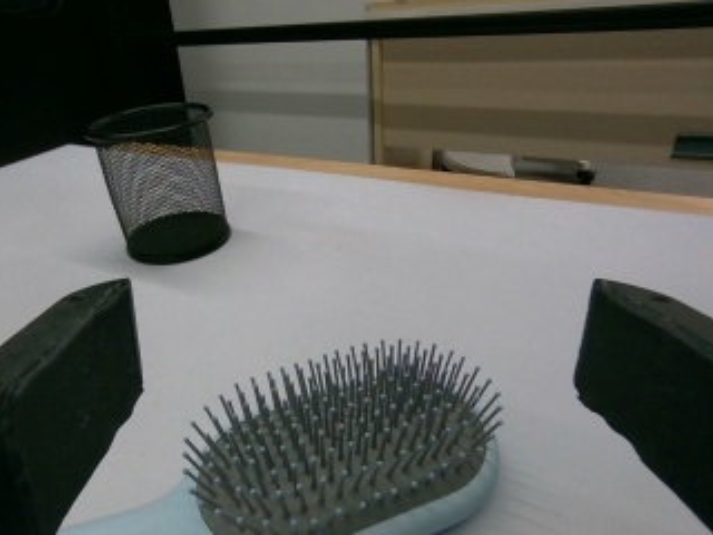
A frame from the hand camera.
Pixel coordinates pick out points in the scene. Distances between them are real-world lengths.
> Calculate the distance from the point at x=123, y=81 to the point at x=662, y=246. Answer in a sentence.
The point at x=662, y=246 lies at a distance from the point at x=123, y=81 of about 1.40m.
> The point at x=422, y=105 is it farther from camera than the point at x=408, y=188? (Y/N)
Y
> Estimate the camera's range to the point at x=123, y=81. Answer in a sentence.
In this image, the depth of the point at x=123, y=81 is roughly 1.31m.
> The point at x=321, y=146 and the point at x=83, y=375: which of them is farther from the lens? Answer in a sentence.
Of the point at x=321, y=146 and the point at x=83, y=375, the one sitting further away is the point at x=321, y=146.
> distance camera the point at x=444, y=101
Tell me briefly.
Measured from the camera, the point at x=444, y=101 is 1.45m away.
> How far does the camera sit from the point at x=662, y=246? Tell me briefly.
The point at x=662, y=246 appears at a camera distance of 0.34m.
